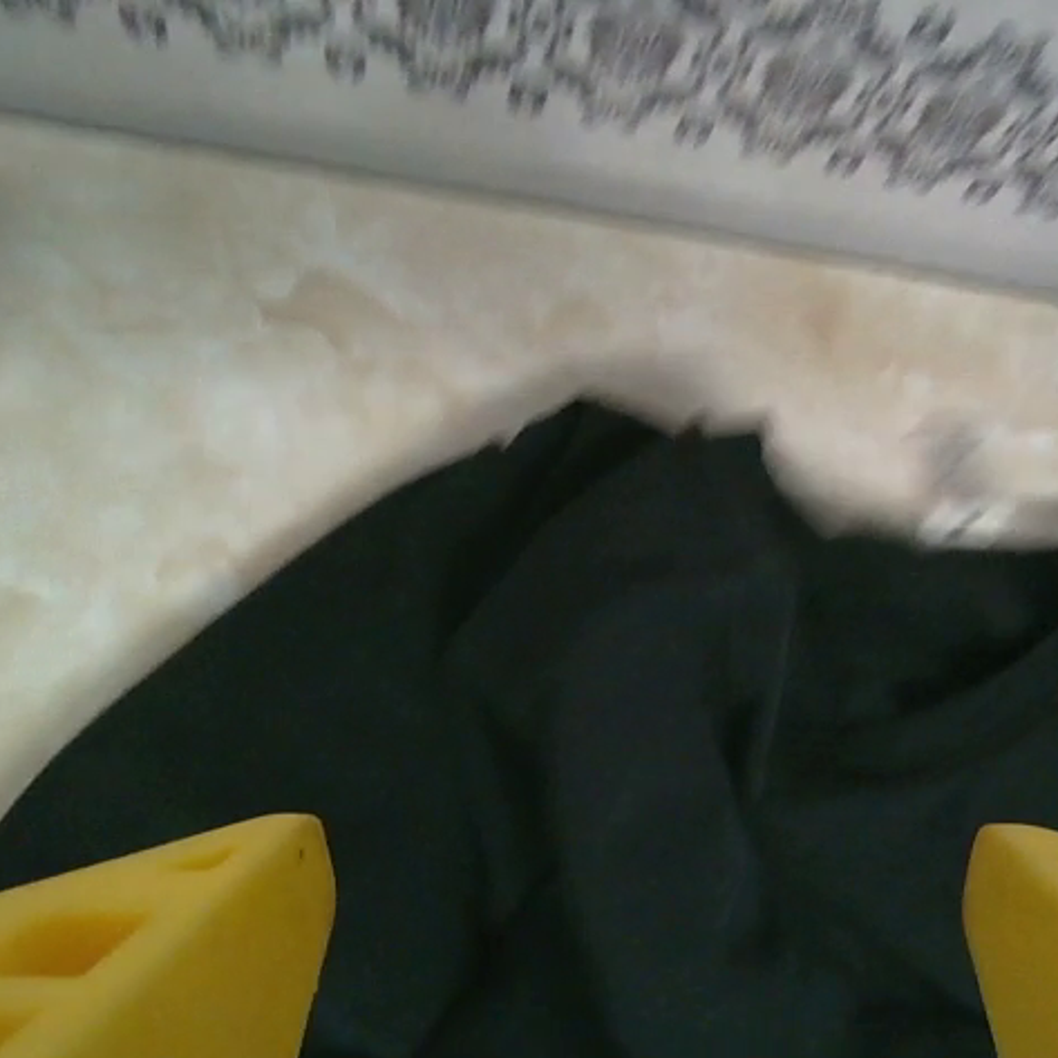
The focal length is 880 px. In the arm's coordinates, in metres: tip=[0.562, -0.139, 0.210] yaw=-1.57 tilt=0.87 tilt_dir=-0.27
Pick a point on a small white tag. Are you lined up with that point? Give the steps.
Small white tag: pixel (960, 511)
Going straight down, the gripper lands at: (468, 878)
Gap right in the picture ≈ 0.180 m
Gap up in the picture ≈ 0.136 m
Picture right, in the arm's axes = (cos(yaw), sin(yaw)) = (cos(-1.57), sin(-1.57)) = (0.001, -1.000)
Picture up, in the arm's axes = (-sin(yaw), cos(yaw)) = (1.000, 0.001)
Move = gap right × picture right + gap up × picture up = 0.180 × (0.001, -1.000) + 0.136 × (1.000, 0.001) = (0.136, -0.180) m
Target = tip + move = (0.562, -0.139) + (0.136, -0.180) = (0.698, -0.319) m
Length of the move = √(0.136² + (-0.180)²) = 0.226 m
Lined up (within 0.02 m)? 0.226 ≥ 0.02, so no
